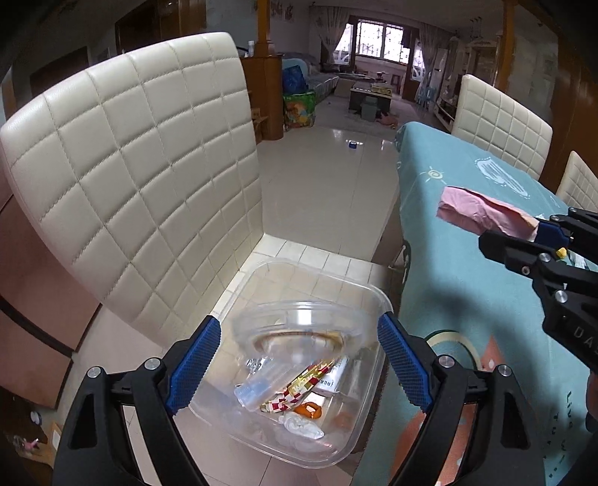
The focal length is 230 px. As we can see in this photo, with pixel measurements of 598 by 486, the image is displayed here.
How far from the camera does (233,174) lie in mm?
387

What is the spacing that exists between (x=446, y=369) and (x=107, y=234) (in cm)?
30.4

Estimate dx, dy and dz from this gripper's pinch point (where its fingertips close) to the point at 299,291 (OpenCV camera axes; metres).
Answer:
(0.000, 0.030, 0.264)

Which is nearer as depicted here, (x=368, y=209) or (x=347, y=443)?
(x=347, y=443)

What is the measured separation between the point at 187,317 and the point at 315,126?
97.65 inches

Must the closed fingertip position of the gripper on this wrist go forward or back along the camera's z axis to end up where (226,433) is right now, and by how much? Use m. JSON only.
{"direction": "forward", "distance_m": 0.061}

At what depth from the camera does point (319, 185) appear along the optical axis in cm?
153.2

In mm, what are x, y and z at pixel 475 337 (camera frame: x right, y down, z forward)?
(138, 65, 131)

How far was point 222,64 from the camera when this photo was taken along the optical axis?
254mm

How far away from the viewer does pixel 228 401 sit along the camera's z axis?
32.8 centimetres

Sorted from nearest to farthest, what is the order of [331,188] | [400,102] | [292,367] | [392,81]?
1. [292,367]
2. [331,188]
3. [400,102]
4. [392,81]

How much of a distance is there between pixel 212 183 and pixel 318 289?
0.814 feet

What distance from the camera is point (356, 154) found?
1.859 meters

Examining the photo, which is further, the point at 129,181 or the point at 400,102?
the point at 400,102

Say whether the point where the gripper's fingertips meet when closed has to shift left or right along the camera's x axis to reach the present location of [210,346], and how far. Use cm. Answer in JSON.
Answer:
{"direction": "left", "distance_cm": 4.2}

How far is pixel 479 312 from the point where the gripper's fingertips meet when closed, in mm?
153

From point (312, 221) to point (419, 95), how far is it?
4.913 metres

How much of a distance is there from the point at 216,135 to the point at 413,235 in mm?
323

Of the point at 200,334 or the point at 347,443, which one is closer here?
the point at 200,334

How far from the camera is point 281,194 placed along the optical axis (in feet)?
4.784

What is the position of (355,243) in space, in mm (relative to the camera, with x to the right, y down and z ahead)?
(304, -57, 1213)

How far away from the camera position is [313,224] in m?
1.291

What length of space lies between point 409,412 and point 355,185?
158.4 cm

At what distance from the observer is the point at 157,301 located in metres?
0.292

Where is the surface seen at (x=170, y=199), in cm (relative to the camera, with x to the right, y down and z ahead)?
(-17.9, -7.7, 27.8)

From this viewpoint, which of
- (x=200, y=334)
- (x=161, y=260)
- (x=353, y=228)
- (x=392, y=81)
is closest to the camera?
(x=200, y=334)

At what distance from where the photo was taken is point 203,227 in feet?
1.198
